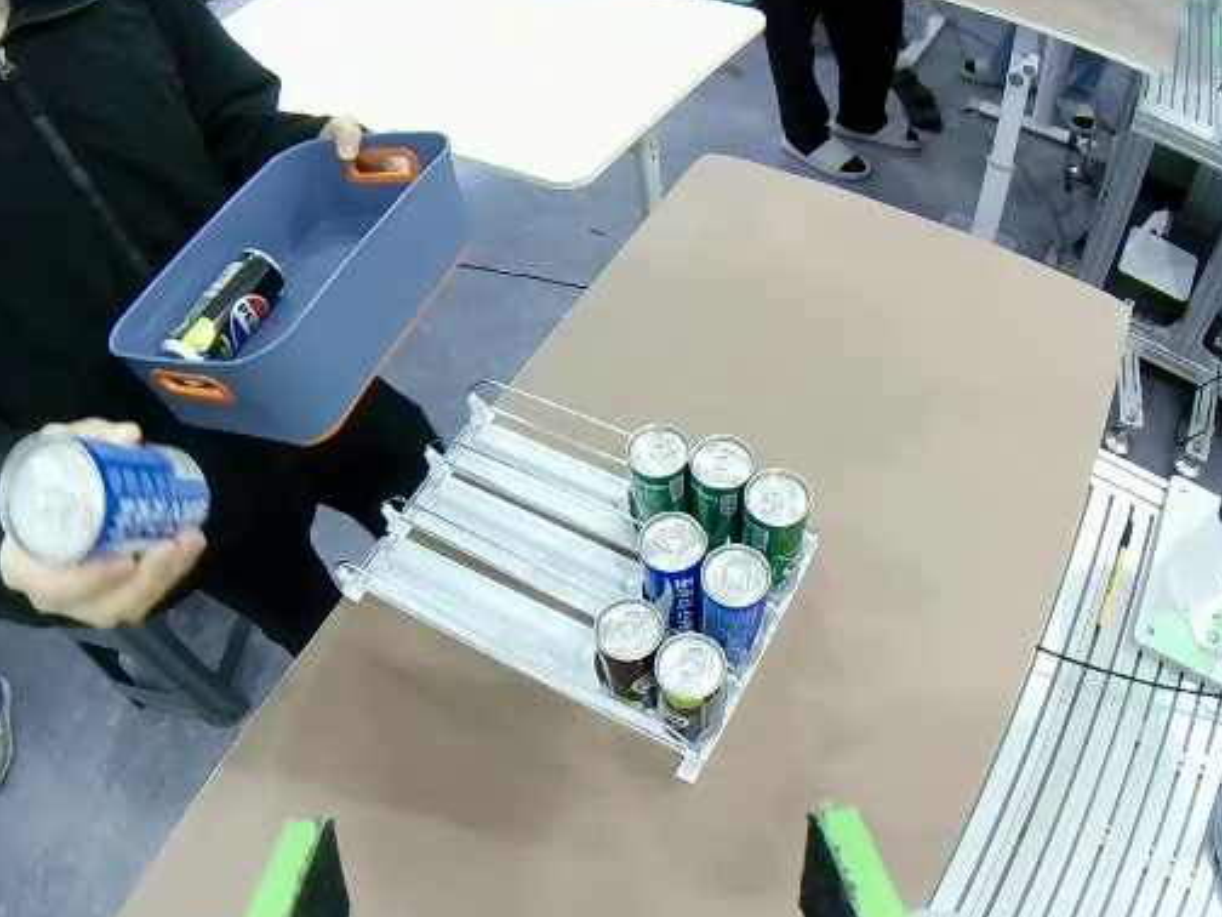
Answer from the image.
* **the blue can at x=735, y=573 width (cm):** 4.4
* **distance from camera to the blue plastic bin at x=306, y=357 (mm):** 576
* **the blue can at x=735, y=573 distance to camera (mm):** 627
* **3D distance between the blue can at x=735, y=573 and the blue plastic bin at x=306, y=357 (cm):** 34.2
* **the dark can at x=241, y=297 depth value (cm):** 64.9
